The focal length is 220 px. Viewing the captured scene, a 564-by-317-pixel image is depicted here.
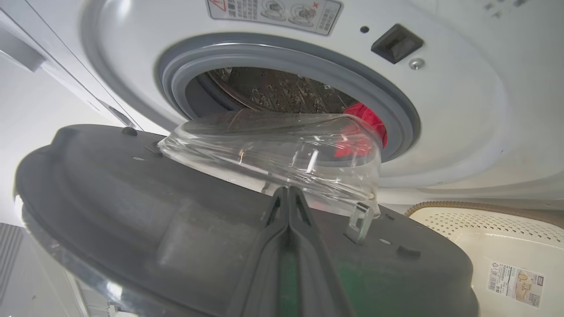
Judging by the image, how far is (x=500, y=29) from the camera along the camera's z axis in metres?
0.114

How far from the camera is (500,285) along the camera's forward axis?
1.249 feet

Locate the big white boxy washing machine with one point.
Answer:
(462,110)

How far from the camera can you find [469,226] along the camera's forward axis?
388 mm
